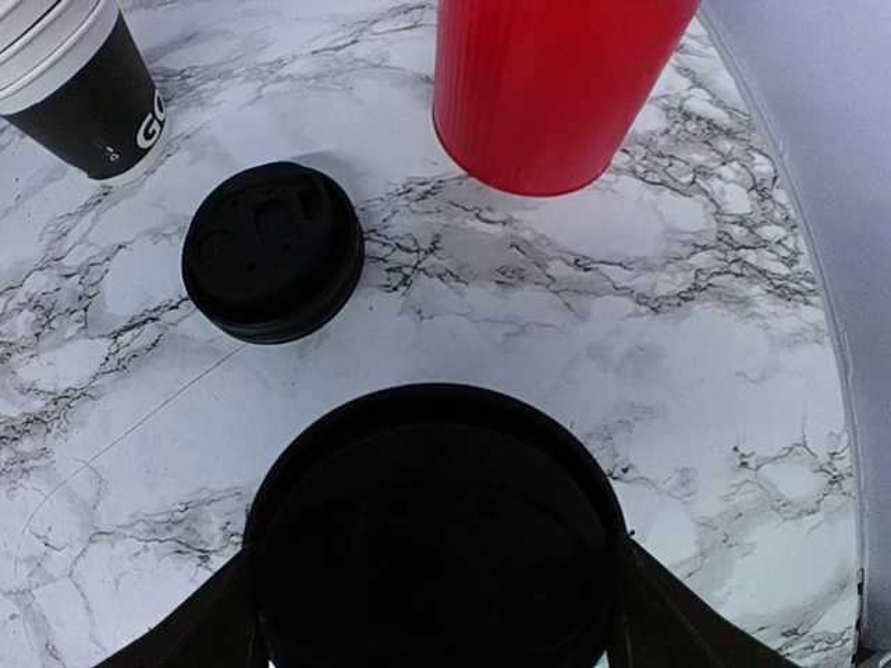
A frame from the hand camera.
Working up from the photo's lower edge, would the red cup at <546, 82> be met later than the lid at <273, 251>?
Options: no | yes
yes
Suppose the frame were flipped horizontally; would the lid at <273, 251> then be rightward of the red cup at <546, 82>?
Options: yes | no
yes
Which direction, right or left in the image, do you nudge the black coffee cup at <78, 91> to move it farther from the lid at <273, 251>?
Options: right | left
left
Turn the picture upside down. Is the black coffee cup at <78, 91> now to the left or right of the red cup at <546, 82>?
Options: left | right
right
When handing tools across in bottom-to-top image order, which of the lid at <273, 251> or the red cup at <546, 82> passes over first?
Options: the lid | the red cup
the lid
